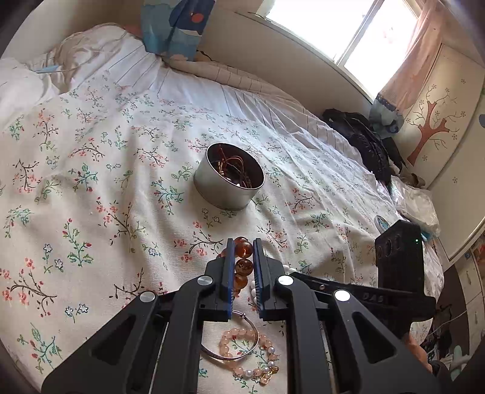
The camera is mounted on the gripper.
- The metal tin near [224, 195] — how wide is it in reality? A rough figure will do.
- 3 in
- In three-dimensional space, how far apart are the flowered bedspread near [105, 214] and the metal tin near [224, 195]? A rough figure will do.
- 6 in
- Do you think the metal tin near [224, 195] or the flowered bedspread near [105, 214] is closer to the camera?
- the flowered bedspread
